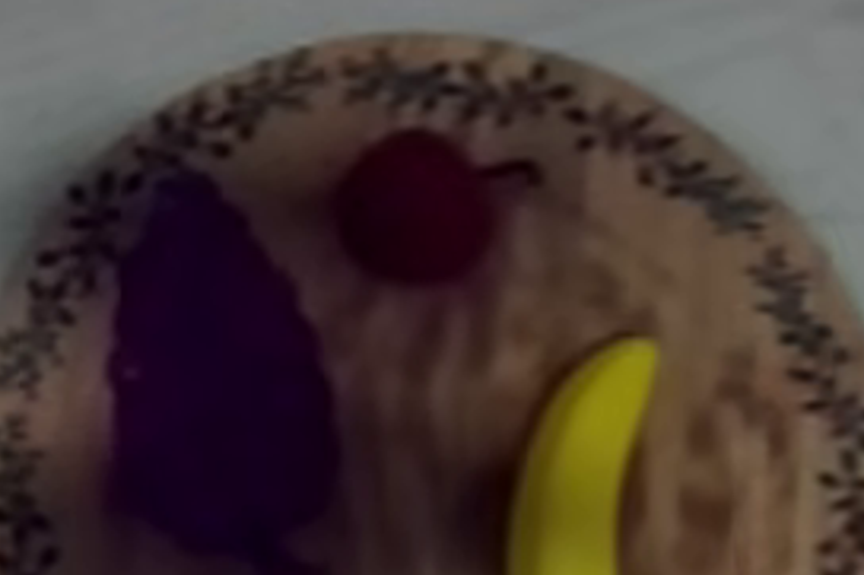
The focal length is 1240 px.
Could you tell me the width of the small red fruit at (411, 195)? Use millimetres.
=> Roughly 47 mm
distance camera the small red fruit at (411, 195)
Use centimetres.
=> Roughly 36 cm
